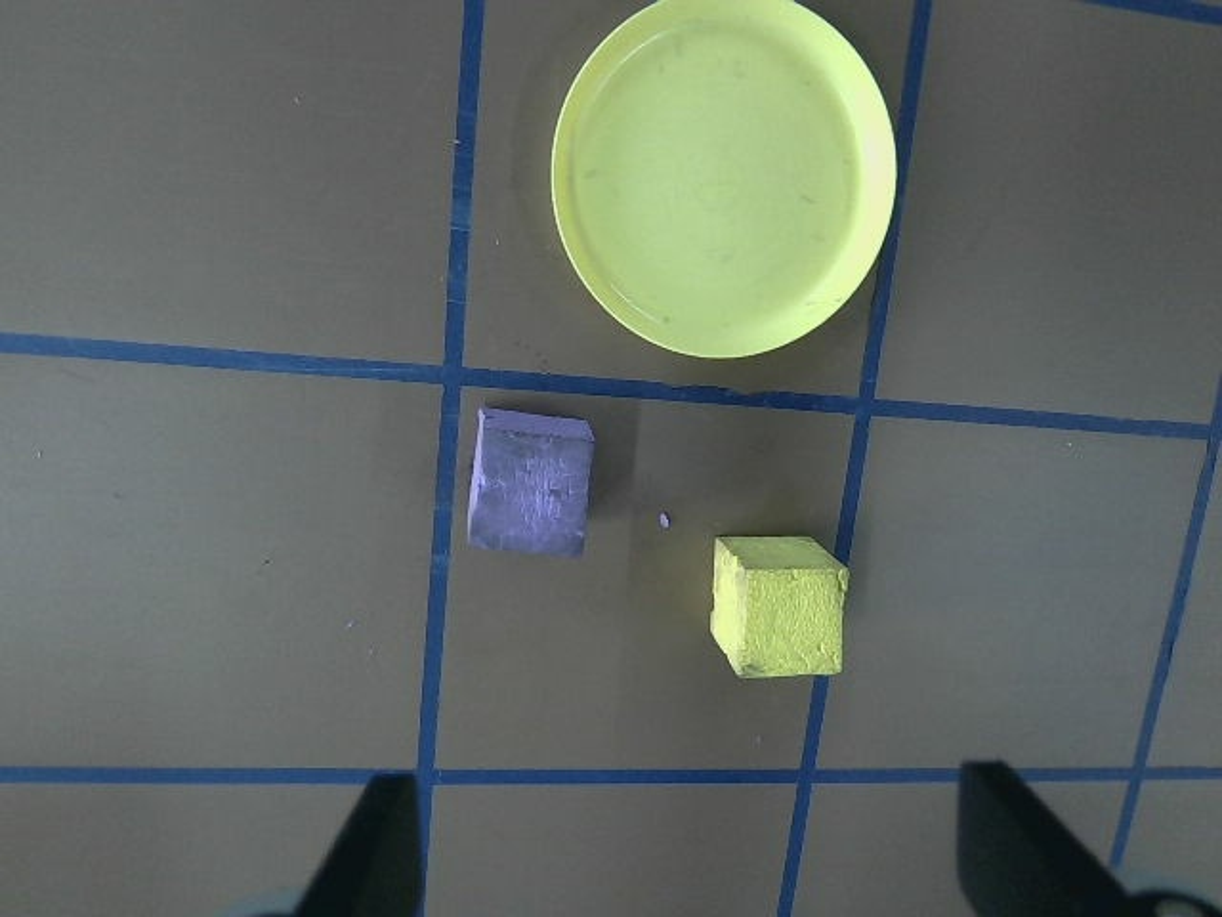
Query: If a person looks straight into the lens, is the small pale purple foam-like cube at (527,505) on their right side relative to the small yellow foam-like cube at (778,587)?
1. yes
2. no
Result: 1
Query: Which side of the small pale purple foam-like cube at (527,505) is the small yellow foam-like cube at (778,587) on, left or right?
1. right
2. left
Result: 1
